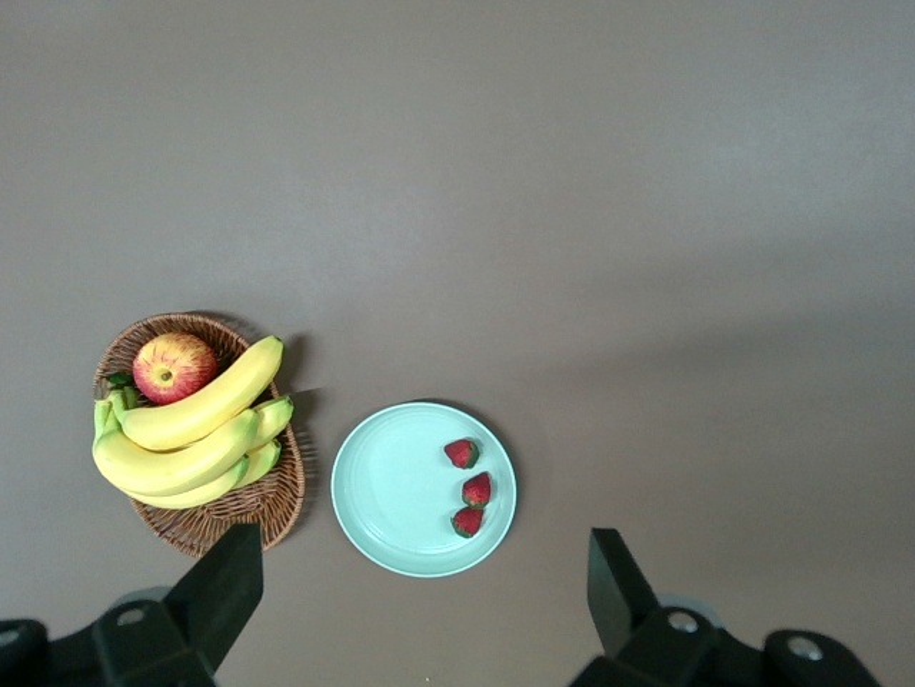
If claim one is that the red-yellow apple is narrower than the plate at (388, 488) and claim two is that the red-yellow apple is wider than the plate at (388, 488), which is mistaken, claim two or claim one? claim two
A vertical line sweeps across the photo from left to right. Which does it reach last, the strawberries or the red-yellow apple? the strawberries
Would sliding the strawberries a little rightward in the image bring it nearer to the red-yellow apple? no
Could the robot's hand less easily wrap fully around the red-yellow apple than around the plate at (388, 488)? no
